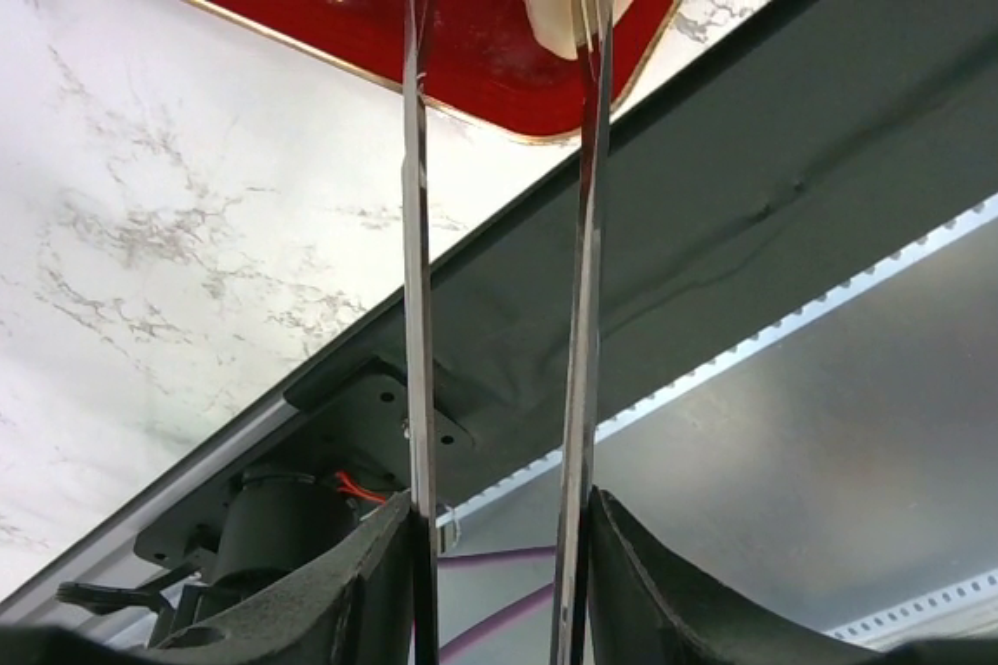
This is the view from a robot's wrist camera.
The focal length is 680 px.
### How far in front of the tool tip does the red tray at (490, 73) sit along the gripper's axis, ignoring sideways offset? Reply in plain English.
It's 13.9 cm.

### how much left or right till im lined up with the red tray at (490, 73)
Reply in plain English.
0.3 cm to the left, roughly.

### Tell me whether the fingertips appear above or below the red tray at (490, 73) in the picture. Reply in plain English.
The fingertips appear below the red tray at (490, 73) in the picture.

